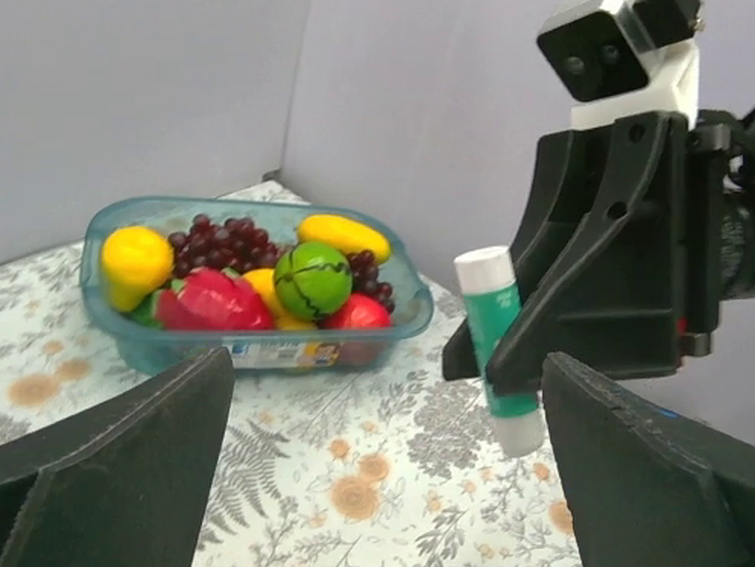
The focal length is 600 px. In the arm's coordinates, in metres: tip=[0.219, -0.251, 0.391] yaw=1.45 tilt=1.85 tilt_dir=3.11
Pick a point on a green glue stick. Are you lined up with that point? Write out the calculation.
Green glue stick: at (485, 271)
Spot straight below the gripper: below the picture
Offset right in the picture ≈ 0.034 m
Offset up in the picture ≈ 0.061 m
Picture right, in the arm's axes = (cos(yaw), sin(yaw)) = (cos(1.45), sin(1.45)) = (0.121, 0.993)
Picture up, in the arm's axes = (-sin(yaw), cos(yaw)) = (-0.993, 0.121)
Move = offset right × picture right + offset up × picture up = 0.034 × (0.121, 0.993) + 0.061 × (-0.993, 0.121) = (-0.056, 0.041) m
Target = tip + move = (0.219, -0.251) + (-0.056, 0.041) = (0.163, -0.210) m
Distance to move = √((-0.056)² + 0.041²) = 0.069 m
Lined up (within 0.02 m)? 0.069 ≥ 0.02, so no
